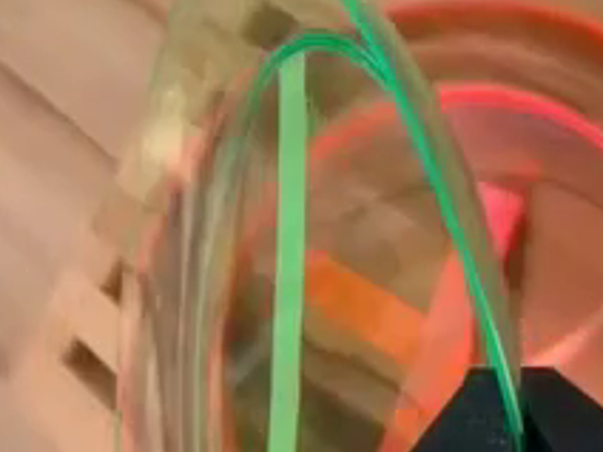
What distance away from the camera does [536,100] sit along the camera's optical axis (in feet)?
0.640

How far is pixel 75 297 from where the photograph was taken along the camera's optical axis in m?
0.274

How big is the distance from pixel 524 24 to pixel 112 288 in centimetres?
13.6

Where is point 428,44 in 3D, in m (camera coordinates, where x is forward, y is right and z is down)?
(0.213, 0.030, -0.042)

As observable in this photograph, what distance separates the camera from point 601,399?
0.180 metres

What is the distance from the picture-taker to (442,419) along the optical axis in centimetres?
8.8

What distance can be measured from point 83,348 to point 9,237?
0.293 meters

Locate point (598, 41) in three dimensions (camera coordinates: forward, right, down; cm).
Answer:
(19.0, 6.3, -3.9)

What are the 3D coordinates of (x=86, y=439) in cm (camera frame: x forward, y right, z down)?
(26.4, -5.8, 5.9)

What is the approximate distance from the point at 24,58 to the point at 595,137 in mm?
440

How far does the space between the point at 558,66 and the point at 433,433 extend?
13.0cm

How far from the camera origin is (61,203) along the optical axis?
0.529 meters

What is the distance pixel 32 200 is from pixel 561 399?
48.3 centimetres

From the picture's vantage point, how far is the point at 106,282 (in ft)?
0.881

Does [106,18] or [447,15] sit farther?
[106,18]

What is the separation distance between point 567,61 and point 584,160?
2.2cm

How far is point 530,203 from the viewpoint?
196 mm

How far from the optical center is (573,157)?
7.53 inches

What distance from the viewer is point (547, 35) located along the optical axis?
0.198 m
